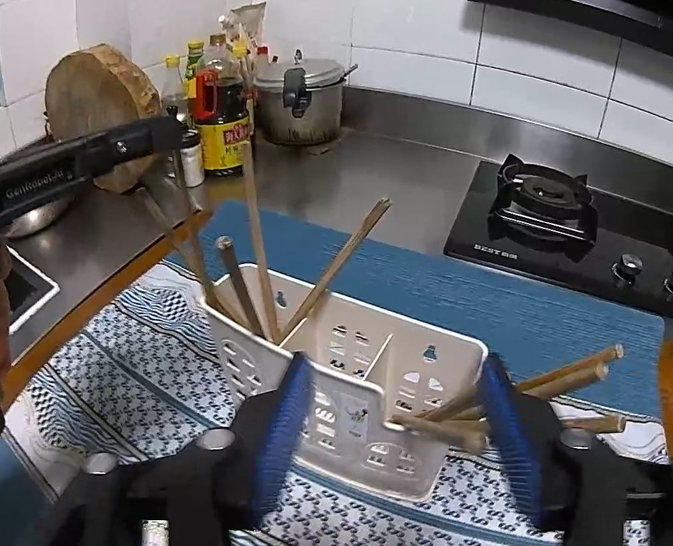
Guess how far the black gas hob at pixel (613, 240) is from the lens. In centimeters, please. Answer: 65 centimeters
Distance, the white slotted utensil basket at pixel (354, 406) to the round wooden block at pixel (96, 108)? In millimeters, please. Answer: 752 millimeters
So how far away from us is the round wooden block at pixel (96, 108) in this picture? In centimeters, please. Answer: 65 centimeters
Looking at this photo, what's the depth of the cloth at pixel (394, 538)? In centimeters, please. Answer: 27 centimeters
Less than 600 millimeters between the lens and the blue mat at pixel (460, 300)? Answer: Yes
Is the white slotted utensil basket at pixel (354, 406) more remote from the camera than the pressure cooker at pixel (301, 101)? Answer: No
